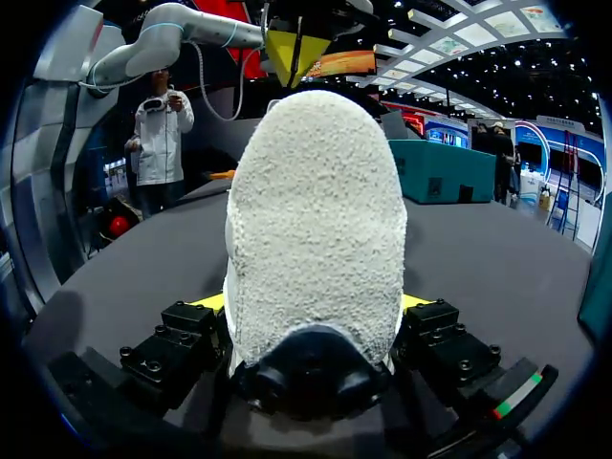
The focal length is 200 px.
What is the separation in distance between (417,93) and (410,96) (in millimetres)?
318

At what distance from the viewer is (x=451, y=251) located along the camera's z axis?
20.8cm

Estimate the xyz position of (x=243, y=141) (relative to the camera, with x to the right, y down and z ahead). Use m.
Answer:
(-0.828, -1.026, 2.368)

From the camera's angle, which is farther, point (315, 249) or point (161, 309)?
point (161, 309)

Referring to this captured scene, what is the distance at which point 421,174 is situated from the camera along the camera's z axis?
385 mm

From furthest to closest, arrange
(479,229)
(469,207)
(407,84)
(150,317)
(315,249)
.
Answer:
(407,84), (469,207), (479,229), (150,317), (315,249)

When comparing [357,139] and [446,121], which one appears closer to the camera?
[357,139]

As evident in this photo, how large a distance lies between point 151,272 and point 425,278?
0.958 feet

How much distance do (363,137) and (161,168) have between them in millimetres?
1500

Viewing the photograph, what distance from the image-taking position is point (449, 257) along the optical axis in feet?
0.637

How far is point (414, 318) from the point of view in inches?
2.68

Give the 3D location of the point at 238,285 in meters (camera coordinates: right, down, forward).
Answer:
(-0.022, 0.021, 0.060)

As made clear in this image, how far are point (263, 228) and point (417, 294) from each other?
0.152 metres

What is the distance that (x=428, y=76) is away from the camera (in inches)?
179.21

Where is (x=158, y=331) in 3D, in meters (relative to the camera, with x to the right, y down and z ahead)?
(-0.058, 0.043, 0.054)

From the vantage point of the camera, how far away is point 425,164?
369 millimetres

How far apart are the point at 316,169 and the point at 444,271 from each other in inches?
7.52

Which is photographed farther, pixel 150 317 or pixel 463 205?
pixel 463 205

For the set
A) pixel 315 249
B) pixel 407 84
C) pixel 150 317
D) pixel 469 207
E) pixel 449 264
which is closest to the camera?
pixel 315 249

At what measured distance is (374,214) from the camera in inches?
2.38

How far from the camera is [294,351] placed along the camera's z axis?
0.051 m

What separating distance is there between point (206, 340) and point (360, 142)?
0.302 ft

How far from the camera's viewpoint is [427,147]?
350 millimetres
